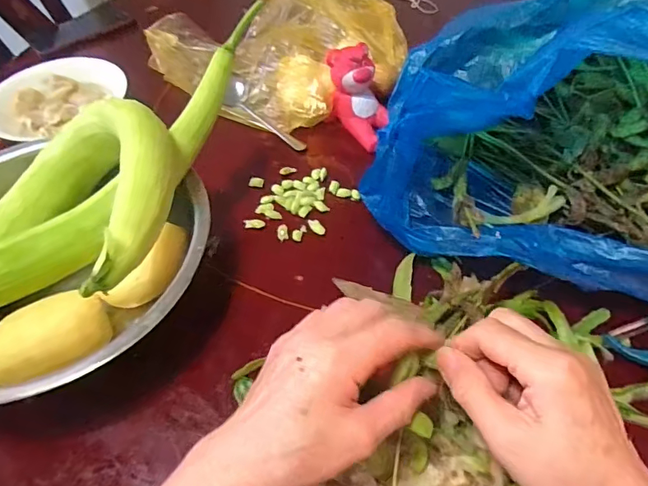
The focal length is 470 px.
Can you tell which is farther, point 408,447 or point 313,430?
point 408,447

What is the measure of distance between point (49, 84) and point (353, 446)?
639 mm

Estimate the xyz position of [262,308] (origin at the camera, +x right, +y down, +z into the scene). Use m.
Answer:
(-0.059, 0.063, 0.454)

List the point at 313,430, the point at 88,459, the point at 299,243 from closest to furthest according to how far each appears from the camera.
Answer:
the point at 313,430
the point at 88,459
the point at 299,243

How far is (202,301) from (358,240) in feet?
0.567

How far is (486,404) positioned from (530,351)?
37 millimetres

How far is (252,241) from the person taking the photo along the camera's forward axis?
0.494m

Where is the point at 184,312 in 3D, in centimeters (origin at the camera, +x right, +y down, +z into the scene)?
(-13.1, 6.4, 44.2)

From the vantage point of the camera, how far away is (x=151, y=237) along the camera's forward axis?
13.96 inches

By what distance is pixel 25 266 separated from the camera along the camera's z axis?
401 mm

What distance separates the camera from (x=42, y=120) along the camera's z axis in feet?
1.952

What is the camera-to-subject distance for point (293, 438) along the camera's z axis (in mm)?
249

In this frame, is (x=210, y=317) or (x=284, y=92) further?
(x=284, y=92)

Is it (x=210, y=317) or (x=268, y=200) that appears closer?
(x=210, y=317)

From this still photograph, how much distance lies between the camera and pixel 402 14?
0.815 m

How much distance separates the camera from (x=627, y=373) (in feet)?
1.349

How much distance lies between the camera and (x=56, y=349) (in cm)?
37.7

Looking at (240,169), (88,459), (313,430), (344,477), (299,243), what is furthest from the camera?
(240,169)

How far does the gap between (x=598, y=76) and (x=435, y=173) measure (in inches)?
7.29

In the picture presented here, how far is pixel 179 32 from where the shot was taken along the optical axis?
69.9cm

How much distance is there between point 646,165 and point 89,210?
1.729 feet

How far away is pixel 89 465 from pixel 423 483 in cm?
25.5

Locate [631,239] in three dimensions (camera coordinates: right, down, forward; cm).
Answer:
(28.3, -0.3, 43.6)
